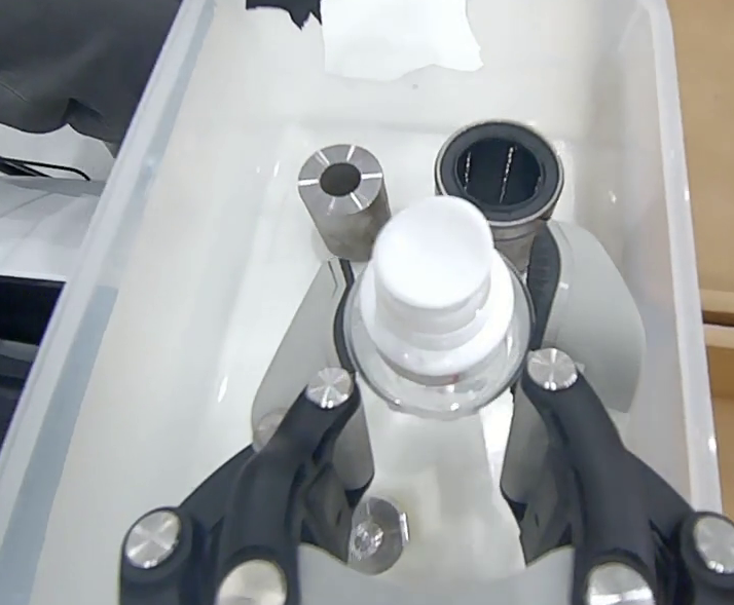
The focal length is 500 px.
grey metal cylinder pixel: (343,202)
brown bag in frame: No
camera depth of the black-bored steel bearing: 20.5 centimeters
